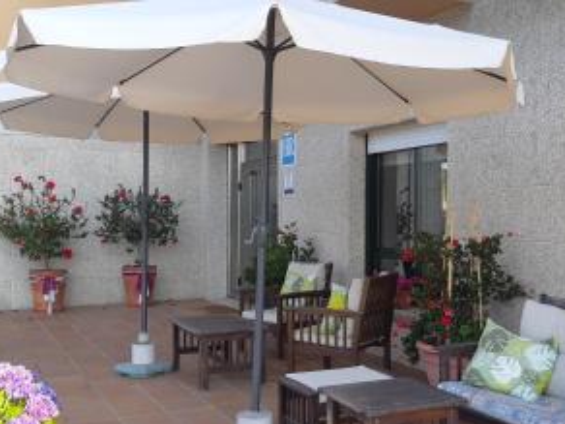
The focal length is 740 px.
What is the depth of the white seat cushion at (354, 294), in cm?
580.1
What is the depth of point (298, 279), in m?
7.125
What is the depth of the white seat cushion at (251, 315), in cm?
669.5
